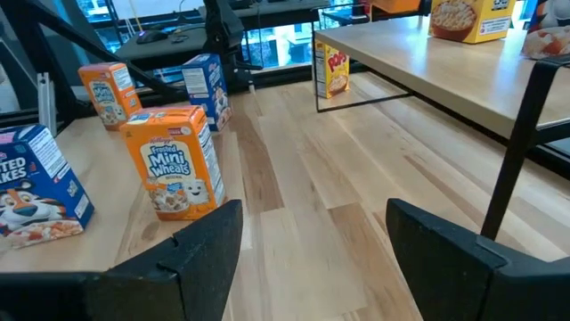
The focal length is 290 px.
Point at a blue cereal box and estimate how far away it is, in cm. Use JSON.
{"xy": [46, 208], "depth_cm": 30.3}
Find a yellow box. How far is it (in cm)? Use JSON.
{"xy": [331, 59], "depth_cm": 57.0}
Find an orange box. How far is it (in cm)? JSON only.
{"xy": [166, 136], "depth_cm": 27.9}
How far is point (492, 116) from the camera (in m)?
0.170
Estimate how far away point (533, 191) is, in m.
0.321
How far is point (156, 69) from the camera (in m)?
0.997
